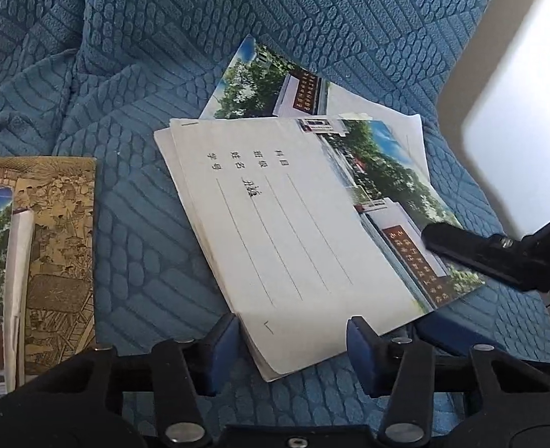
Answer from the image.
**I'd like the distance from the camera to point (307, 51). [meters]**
That's 0.331 m.

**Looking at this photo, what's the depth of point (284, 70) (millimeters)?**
328 mm, roughly.

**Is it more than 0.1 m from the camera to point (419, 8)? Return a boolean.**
true

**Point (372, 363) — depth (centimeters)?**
10.2 cm or so.

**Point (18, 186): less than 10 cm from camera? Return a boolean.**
false

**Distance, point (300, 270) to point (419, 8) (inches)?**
Just about 10.7 in.

